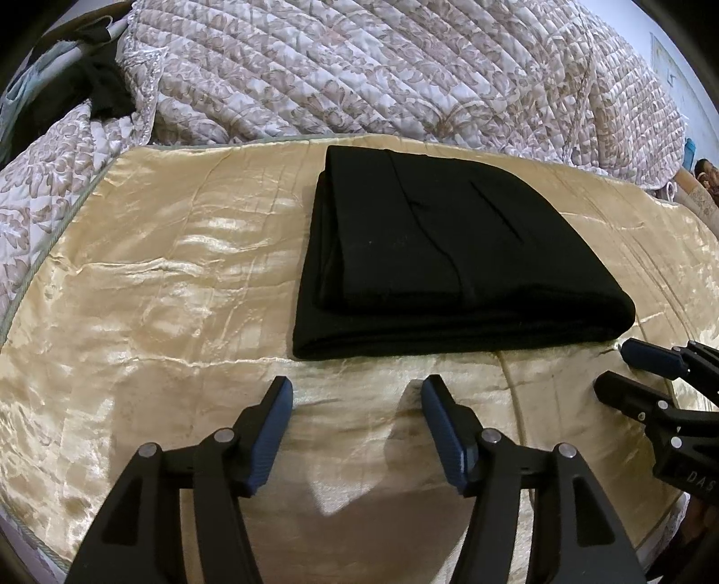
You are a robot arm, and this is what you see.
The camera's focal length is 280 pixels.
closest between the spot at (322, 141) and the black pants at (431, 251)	the black pants at (431, 251)
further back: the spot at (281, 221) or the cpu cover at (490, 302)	not visible
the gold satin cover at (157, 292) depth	15.4 cm
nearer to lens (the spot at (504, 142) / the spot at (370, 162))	the spot at (370, 162)
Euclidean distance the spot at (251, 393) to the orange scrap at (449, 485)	not in this picture
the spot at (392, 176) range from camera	18.4 cm
